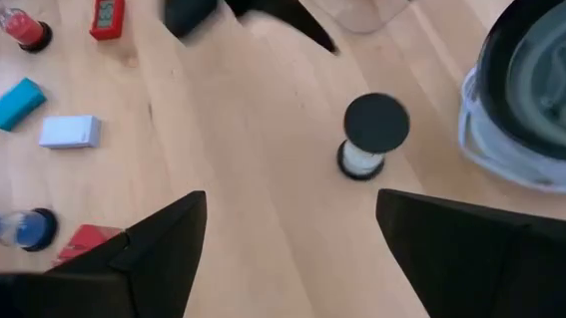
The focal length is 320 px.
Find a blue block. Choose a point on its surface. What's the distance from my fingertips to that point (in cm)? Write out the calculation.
Where the fingertips would meet: pixel (297, 206), depth ≈ 10.9 cm
Blue block: pixel (23, 98), depth ≈ 39.2 cm
Forward = object depth − fingertip depth = 39.2 − 10.9 = 28.3 cm
Right of the fingertips ≈ -30.8 cm
Down from the fingertips ≈ -8.4 cm
Straight-line distance = √(forward² + right² + down²) = √(28.3² + (-30.8)² + (-8.4)²) = 42.7 cm
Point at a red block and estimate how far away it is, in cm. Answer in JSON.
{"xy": [92, 235], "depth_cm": 28.4}
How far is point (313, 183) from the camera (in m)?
0.33
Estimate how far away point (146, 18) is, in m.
0.42
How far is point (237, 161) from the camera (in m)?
0.34
